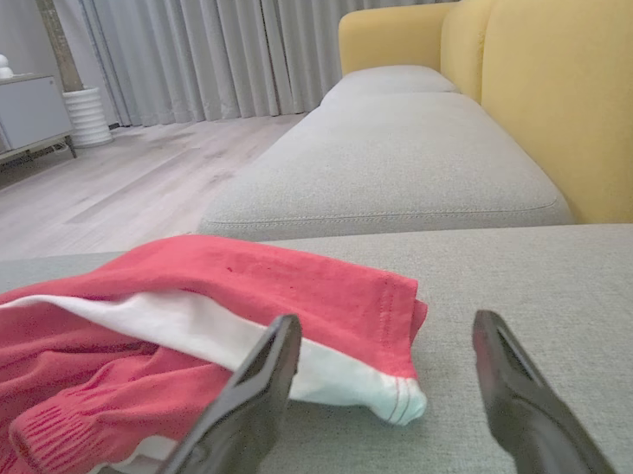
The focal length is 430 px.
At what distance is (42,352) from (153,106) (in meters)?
4.060

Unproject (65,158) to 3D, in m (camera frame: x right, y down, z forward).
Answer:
(-1.572, -0.481, 3.010)

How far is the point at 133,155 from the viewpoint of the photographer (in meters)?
2.891

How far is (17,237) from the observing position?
5.705 ft

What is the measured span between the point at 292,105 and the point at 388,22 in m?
1.287

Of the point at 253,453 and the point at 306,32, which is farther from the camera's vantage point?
the point at 306,32

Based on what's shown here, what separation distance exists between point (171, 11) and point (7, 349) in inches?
155.19

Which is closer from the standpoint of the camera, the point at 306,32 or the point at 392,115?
the point at 392,115

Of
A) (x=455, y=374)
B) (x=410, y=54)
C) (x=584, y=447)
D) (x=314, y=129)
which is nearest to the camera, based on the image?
(x=584, y=447)

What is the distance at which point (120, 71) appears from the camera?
384.3cm

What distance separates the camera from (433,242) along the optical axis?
38.3 centimetres

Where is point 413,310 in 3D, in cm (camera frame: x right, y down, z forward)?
(5.3, 4.0, 22.7)

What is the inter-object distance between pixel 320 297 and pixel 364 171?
470 mm

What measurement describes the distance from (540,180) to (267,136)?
2.535 metres

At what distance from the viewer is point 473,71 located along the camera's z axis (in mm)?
1550

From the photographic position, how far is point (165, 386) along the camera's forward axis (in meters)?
0.170

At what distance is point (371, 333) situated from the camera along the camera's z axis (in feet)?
0.695

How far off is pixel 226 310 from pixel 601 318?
22.5cm

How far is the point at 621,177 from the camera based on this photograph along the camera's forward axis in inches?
20.58

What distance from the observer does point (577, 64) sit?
656mm

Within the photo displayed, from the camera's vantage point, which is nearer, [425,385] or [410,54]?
[425,385]

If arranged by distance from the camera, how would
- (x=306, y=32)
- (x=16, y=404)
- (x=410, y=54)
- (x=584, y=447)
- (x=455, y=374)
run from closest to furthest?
(x=584, y=447) → (x=16, y=404) → (x=455, y=374) → (x=410, y=54) → (x=306, y=32)

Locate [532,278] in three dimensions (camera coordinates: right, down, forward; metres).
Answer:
(0.160, 0.029, 0.297)
